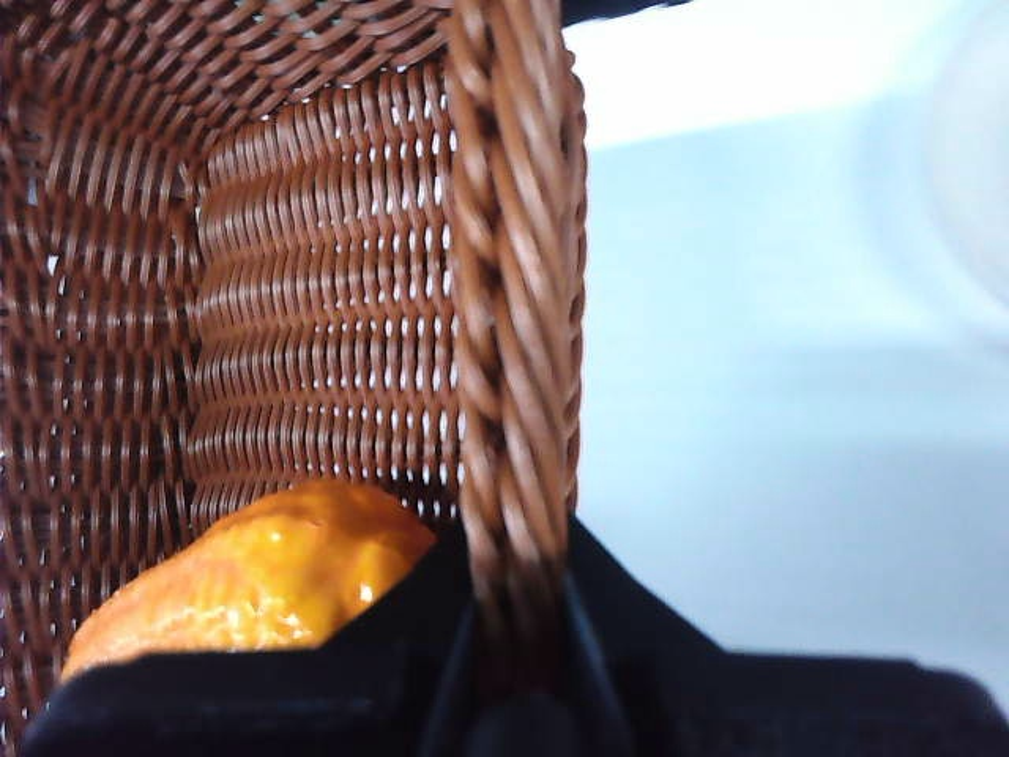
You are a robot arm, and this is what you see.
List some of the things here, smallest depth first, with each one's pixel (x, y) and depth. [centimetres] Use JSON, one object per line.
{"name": "orange fruit", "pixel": [292, 568], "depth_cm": 13.9}
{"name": "white round object", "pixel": [968, 137], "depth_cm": 28.3}

